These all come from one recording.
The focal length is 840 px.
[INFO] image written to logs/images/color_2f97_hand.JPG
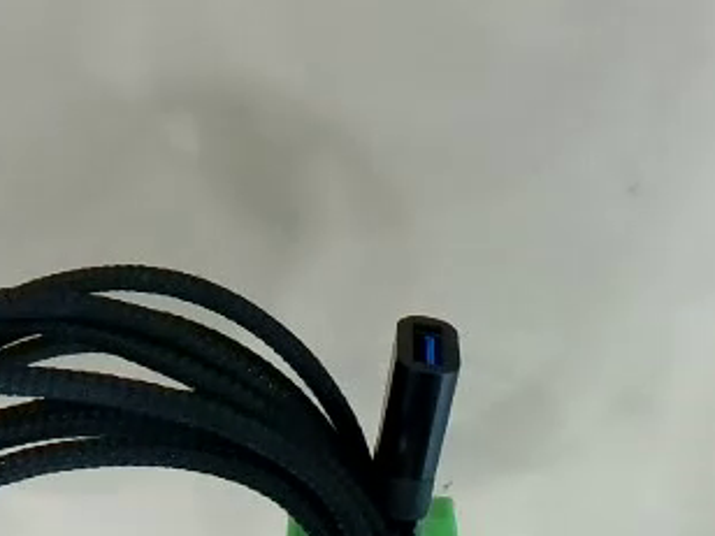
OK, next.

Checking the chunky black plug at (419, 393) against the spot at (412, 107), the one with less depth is the chunky black plug at (419, 393).
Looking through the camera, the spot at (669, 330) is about 234 mm away.
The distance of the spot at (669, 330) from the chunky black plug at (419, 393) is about 137 mm.
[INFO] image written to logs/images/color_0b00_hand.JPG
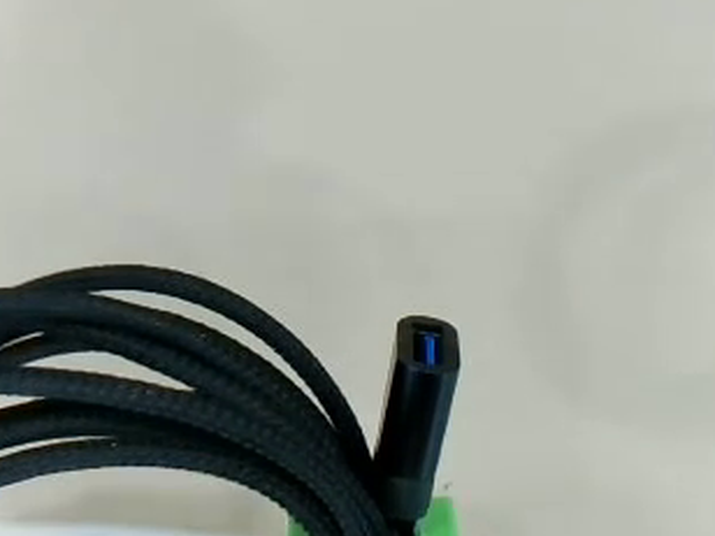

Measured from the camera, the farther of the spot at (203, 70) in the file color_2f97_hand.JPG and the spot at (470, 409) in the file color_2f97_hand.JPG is the spot at (470, 409) in the file color_2f97_hand.JPG.
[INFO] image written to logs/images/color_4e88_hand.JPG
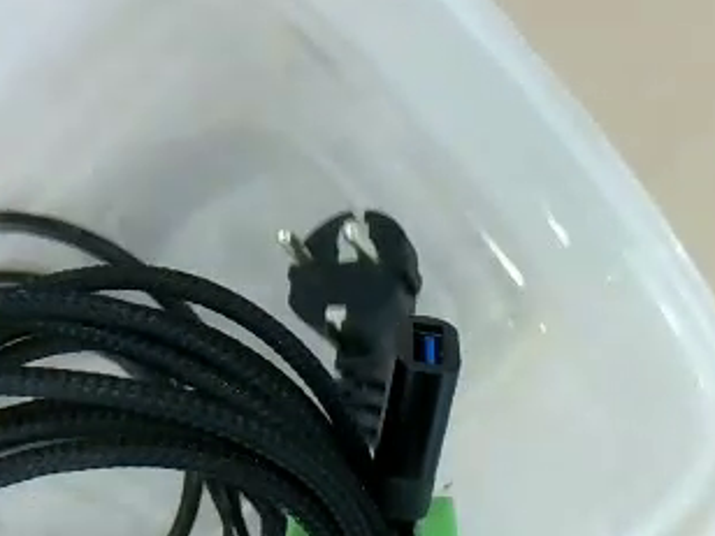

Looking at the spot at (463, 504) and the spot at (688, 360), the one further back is the spot at (463, 504).
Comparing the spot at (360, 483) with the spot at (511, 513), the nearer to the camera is the spot at (360, 483).
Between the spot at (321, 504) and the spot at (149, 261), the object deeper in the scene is the spot at (149, 261).
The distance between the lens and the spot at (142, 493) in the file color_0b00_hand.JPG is 370 mm.
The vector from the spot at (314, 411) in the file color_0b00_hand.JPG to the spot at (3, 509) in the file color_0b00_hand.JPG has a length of 318 mm.
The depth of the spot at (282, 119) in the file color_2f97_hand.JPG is 211 mm.
